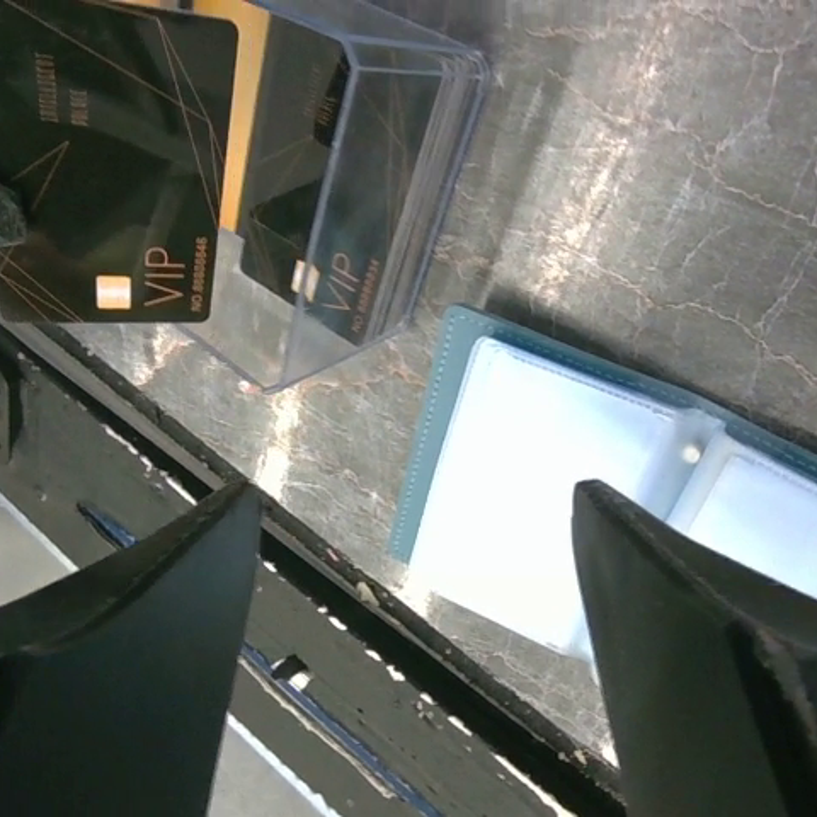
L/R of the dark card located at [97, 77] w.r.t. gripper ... Left
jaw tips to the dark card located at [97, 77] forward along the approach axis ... 7.3 centimeters
